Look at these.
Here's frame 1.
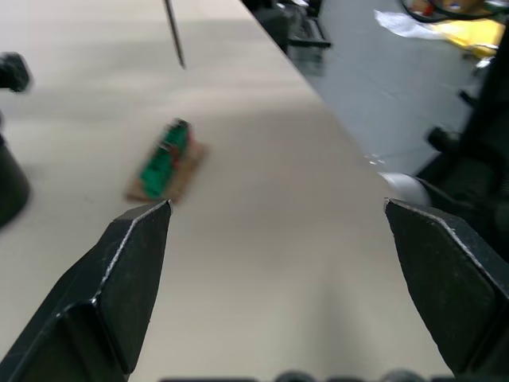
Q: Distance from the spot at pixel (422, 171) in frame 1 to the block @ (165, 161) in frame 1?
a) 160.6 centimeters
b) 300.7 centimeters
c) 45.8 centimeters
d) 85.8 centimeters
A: c) 45.8 centimeters
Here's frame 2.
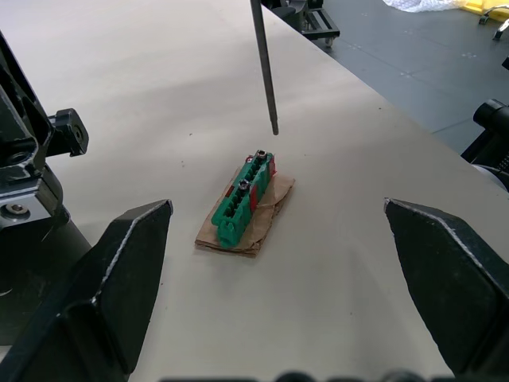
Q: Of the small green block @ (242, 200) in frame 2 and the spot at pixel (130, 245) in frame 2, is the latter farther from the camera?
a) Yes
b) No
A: b) No
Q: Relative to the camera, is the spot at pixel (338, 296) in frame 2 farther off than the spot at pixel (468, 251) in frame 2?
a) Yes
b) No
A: a) Yes
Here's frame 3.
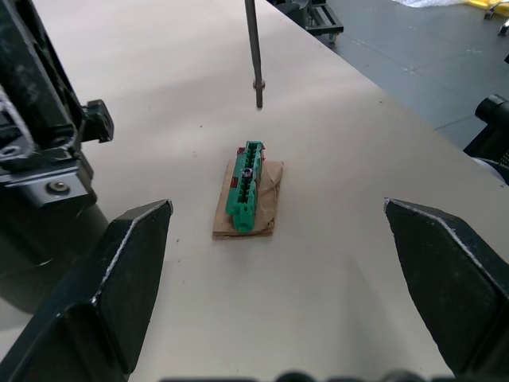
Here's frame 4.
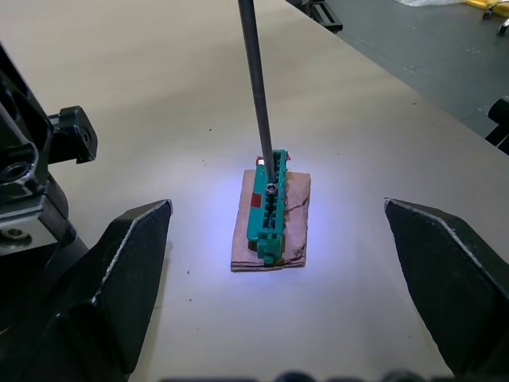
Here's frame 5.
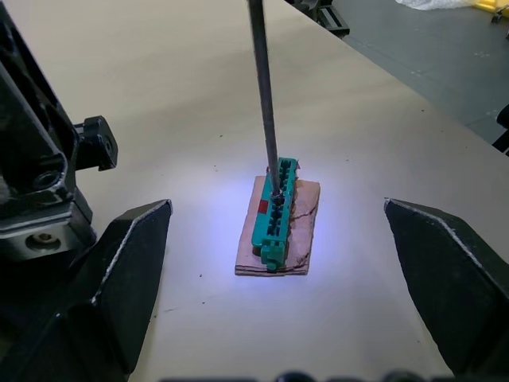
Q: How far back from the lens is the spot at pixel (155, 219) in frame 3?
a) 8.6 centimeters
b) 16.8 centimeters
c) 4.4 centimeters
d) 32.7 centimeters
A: a) 8.6 centimeters
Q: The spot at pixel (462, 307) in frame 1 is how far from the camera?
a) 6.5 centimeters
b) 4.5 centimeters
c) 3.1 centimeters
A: a) 6.5 centimeters
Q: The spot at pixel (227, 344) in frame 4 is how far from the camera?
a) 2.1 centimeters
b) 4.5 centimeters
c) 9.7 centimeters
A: c) 9.7 centimeters
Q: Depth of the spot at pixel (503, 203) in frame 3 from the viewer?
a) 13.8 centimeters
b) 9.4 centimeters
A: a) 13.8 centimeters
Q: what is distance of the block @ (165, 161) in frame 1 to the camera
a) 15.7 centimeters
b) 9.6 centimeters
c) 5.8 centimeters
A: a) 15.7 centimeters
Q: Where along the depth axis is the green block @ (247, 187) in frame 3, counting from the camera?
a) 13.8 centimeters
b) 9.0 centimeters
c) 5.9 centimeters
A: a) 13.8 centimeters
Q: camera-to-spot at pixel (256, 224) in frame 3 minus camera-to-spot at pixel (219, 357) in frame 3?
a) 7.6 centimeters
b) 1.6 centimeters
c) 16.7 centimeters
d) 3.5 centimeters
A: d) 3.5 centimeters
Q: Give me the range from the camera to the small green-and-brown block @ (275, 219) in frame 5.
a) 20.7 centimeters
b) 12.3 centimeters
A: b) 12.3 centimeters
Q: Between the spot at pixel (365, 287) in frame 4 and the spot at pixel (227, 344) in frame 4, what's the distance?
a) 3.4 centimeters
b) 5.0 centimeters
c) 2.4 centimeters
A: b) 5.0 centimeters
